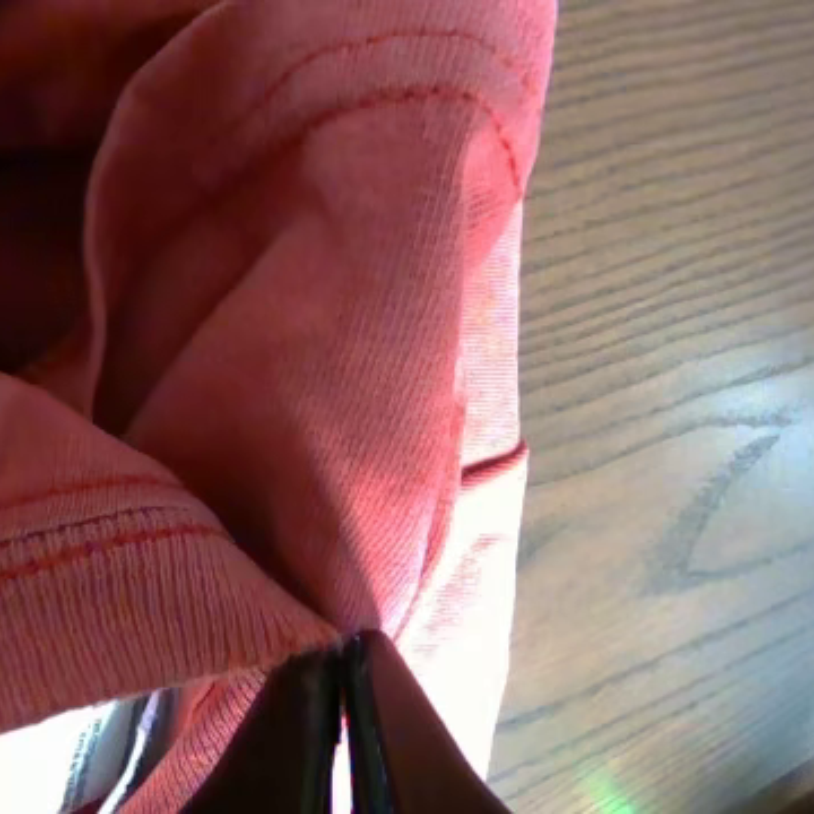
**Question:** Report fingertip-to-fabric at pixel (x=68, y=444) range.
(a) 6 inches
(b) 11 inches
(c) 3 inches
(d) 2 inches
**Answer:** (d) 2 inches

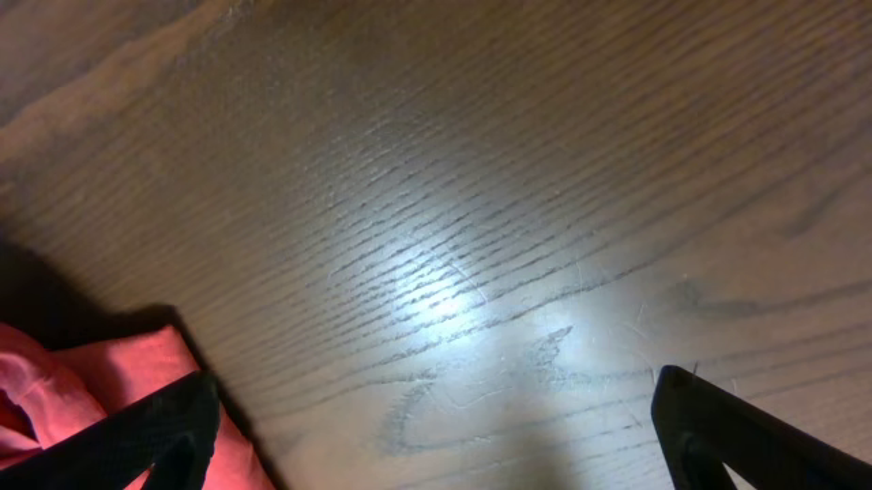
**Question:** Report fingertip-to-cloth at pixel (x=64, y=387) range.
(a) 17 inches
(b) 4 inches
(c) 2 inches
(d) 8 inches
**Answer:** (d) 8 inches

